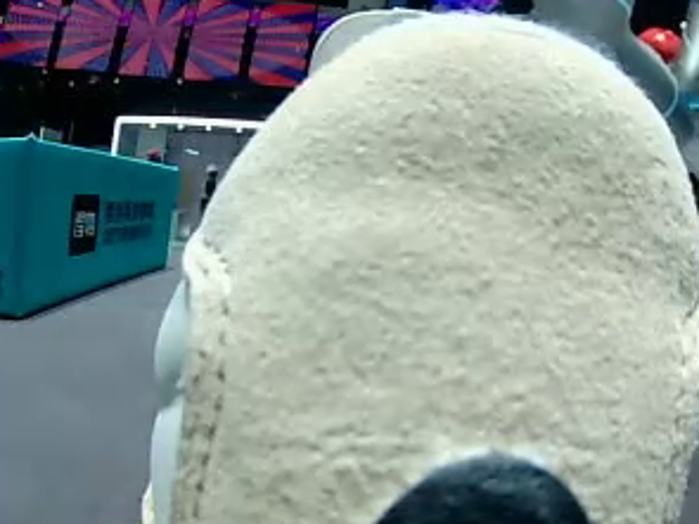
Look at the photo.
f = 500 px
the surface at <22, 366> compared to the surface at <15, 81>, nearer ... The surface at <22, 366>.
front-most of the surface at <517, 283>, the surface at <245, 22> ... The surface at <517, 283>.
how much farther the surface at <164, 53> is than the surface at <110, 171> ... 4668 mm.
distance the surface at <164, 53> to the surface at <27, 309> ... 5697 mm.
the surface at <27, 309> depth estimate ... 344 mm.
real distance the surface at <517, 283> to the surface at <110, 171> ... 499 mm.
